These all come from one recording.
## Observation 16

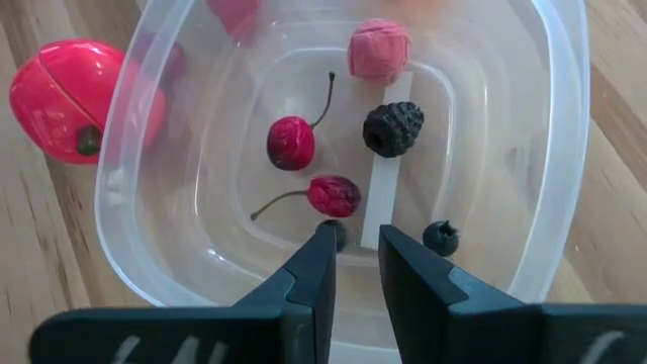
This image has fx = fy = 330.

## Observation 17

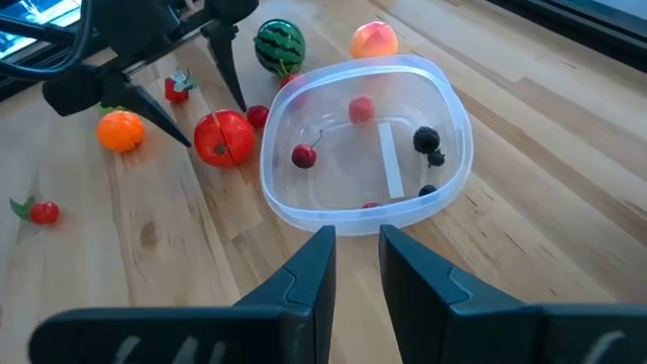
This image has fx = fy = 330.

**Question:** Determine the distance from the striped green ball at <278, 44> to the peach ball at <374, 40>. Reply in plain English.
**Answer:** Straight-line distance, the striped green ball at <278, 44> to the peach ball at <374, 40>: 10.9 centimeters.

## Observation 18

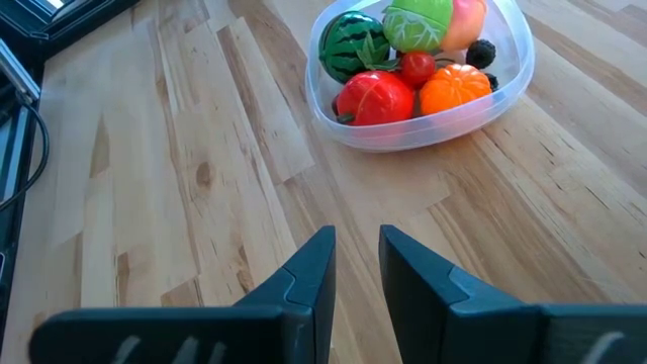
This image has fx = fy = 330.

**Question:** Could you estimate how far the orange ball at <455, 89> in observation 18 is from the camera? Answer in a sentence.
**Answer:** Judging by eye, the orange ball at <455, 89> in observation 18 is 25.4 centimeters from the camera.

